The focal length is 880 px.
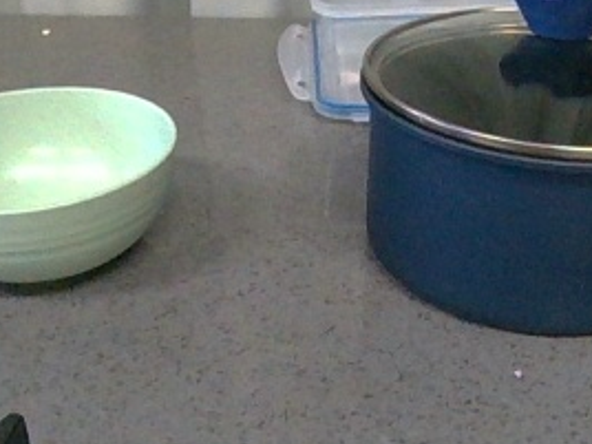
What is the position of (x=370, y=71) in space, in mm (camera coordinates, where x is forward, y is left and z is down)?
(387, -32, -66)

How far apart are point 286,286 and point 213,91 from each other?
249 millimetres

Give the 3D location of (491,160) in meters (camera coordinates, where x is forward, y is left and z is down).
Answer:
(0.331, -0.074, -0.023)

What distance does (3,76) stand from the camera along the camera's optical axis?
643 mm

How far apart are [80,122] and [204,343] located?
6.27 inches

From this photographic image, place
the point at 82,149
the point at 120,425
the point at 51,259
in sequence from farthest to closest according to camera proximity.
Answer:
1. the point at 82,149
2. the point at 51,259
3. the point at 120,425

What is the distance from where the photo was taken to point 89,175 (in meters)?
0.465

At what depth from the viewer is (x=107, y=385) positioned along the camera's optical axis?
1.127 feet

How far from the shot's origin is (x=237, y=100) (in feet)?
1.961

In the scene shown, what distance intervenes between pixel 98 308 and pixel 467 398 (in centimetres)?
16.5

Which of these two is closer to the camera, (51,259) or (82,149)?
(51,259)

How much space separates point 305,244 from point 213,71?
24.9 centimetres

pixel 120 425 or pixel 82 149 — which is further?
pixel 82 149

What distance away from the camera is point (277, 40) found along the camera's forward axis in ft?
2.300

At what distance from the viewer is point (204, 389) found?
34.2 cm

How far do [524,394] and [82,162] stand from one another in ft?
0.845

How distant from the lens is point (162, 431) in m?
0.321

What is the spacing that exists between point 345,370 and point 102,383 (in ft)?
0.316

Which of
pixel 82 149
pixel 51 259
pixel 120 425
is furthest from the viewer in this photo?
pixel 82 149

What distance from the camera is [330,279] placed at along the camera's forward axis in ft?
1.337

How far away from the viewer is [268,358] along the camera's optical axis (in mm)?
358

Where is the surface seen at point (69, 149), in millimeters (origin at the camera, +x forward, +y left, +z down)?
(466, 119, -38)
